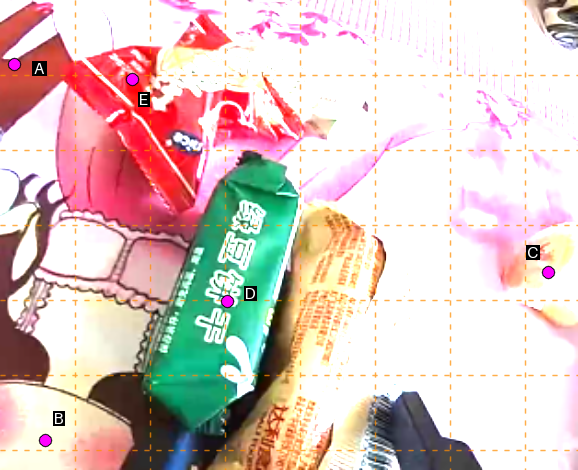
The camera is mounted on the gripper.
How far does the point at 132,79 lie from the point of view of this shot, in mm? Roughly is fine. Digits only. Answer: 143
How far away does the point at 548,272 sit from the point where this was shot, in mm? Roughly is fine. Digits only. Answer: 168
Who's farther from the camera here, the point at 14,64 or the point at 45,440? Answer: point at 14,64
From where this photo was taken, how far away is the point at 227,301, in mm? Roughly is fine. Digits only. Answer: 105
